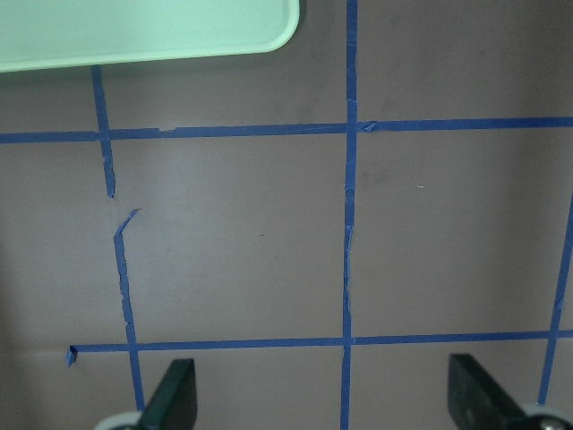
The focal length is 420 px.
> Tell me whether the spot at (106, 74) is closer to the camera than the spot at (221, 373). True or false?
True
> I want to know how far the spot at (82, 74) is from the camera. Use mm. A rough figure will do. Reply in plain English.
392 mm from the camera.
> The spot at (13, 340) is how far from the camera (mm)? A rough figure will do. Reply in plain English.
Depth: 468 mm.
